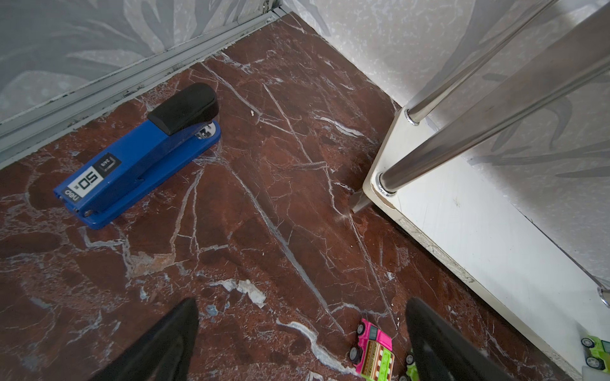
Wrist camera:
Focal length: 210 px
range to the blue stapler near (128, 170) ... 17.2 cm.
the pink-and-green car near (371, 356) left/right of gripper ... Right.
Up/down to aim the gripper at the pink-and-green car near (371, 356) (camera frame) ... Down.
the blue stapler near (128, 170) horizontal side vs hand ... Left.
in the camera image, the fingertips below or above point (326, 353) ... Above.
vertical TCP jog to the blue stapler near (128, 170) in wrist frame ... 2.3 cm up.
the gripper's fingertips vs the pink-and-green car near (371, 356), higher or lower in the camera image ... Higher.
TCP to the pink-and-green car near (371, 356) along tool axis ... 5.4 cm.
